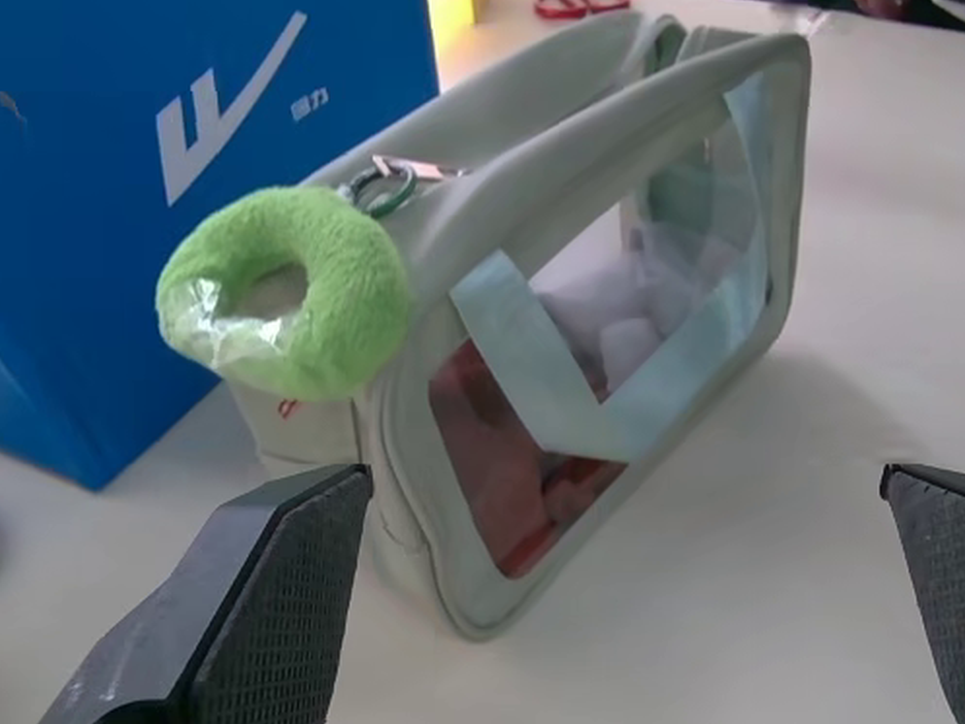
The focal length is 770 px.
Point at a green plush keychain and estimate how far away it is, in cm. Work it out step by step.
Location: (315, 354)
Opposite edges: (229, 378), (352, 208)
Size in pixels = √((352 − 229)² + (378 − 208)²) = 210 px
Real size ≈ 5.2 cm
Depth = focal length × real size ÷ size in pixels = 770 × 5.2 ÷ 210 = 19.1 cm
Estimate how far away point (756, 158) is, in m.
0.299
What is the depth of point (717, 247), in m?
0.324
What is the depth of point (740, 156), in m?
0.299
